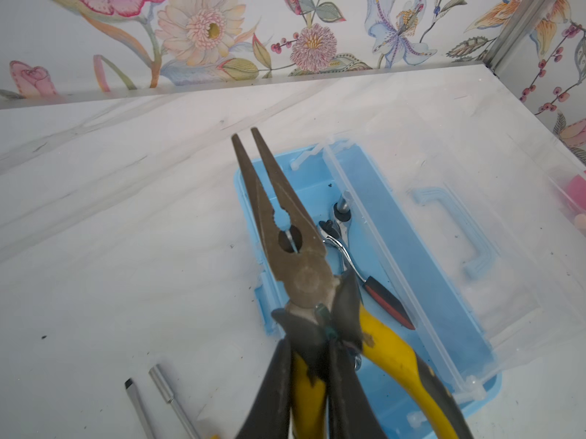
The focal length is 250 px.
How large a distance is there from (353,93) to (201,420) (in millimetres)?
490

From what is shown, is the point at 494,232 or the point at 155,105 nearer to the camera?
the point at 494,232

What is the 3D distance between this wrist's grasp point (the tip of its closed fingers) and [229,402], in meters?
0.186

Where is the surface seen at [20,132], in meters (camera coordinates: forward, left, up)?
(0.366, 0.373, 0.113)

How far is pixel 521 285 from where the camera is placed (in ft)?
0.963

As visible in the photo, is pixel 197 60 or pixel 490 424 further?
pixel 197 60

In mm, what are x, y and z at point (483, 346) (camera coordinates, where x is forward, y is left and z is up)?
(196, -160, -99)

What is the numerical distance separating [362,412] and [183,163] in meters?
0.362

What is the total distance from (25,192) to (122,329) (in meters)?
0.214

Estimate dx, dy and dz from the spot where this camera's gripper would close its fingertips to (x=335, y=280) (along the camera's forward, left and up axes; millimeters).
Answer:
(-2, -10, 27)

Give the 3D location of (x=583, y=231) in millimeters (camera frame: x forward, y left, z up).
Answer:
(333, -431, -17)

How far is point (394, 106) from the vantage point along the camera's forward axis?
1.445 ft

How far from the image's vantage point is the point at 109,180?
13.27 inches

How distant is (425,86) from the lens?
1.563 ft

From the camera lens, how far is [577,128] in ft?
1.496

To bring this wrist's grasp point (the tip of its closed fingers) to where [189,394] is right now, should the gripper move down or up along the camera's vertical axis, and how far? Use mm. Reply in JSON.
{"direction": "down", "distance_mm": 100}

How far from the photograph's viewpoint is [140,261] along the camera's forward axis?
290mm

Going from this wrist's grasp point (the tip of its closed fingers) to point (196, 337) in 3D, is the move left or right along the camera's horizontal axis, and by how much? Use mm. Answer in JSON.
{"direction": "left", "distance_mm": 102}

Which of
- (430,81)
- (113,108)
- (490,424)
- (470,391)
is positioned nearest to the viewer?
(470,391)

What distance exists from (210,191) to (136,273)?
121mm

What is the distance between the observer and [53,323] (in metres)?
0.259

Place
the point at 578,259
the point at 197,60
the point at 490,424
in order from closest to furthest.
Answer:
the point at 490,424 < the point at 578,259 < the point at 197,60

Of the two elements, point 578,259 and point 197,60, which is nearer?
point 578,259

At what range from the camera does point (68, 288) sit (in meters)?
0.274

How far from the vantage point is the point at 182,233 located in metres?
0.308

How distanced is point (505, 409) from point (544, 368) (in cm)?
6.9

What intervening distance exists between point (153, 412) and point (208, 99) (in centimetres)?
39.6
